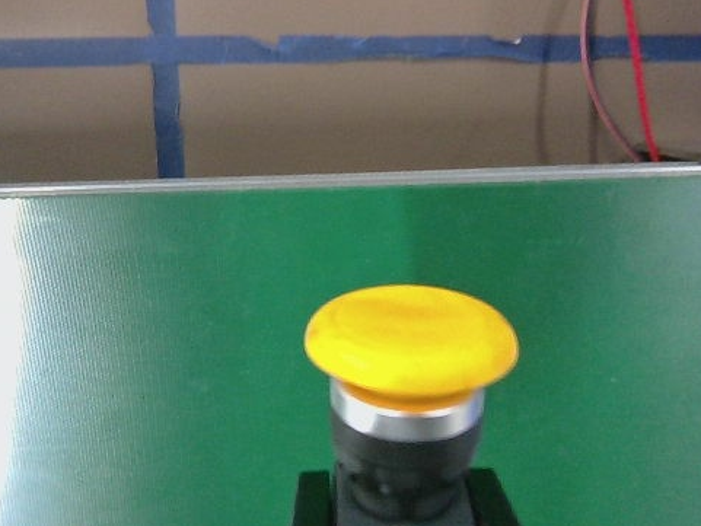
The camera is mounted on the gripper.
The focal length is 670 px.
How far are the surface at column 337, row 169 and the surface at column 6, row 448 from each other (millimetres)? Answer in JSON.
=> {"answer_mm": 147}
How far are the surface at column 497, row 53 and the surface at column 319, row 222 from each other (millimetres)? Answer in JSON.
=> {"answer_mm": 109}
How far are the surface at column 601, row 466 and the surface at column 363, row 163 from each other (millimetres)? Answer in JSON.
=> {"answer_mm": 137}
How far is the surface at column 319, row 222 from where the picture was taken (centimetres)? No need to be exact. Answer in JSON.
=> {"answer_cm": 20}
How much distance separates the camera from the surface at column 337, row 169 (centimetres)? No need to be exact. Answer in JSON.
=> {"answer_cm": 26}
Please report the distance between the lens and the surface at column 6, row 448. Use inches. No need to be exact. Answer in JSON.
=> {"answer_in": 8}
